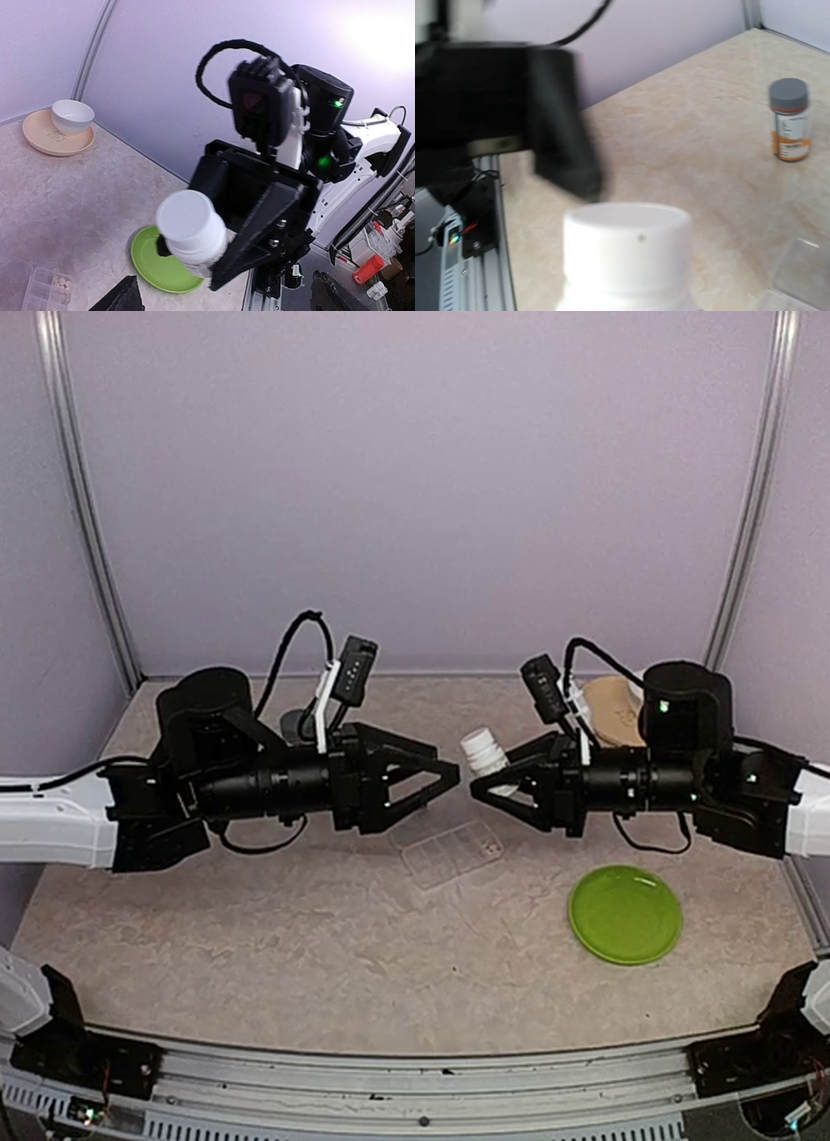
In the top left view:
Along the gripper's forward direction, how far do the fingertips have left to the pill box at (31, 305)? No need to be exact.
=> 6 cm from the fingertips.
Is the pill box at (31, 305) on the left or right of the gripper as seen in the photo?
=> Left, judging by the image.
